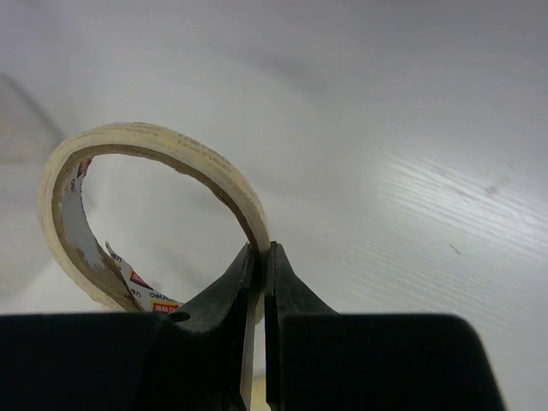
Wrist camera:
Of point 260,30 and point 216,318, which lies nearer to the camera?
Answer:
point 216,318
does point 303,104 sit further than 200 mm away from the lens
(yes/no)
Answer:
Yes.
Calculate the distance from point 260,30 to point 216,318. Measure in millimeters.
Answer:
273
